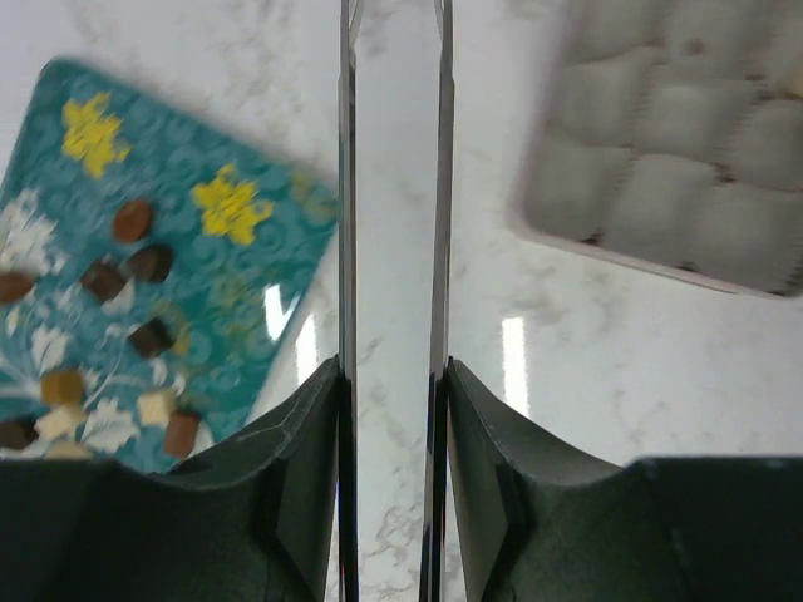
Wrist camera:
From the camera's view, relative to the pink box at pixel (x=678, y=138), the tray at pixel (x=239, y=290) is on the left.
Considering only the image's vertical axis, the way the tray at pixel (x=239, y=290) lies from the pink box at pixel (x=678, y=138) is down.
